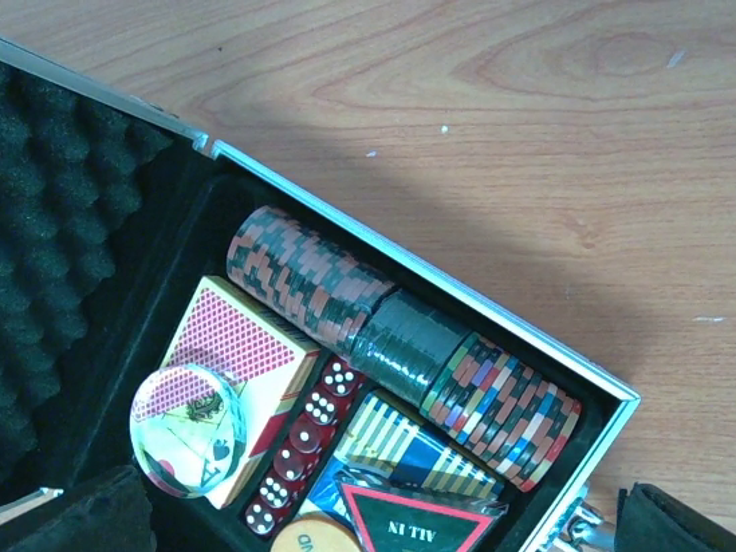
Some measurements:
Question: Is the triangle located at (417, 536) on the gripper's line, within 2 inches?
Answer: No.

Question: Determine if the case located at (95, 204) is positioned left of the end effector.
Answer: Yes.

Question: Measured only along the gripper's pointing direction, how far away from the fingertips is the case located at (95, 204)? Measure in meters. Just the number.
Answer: 0.147

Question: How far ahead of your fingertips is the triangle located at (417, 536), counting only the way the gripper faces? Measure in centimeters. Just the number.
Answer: 7.0

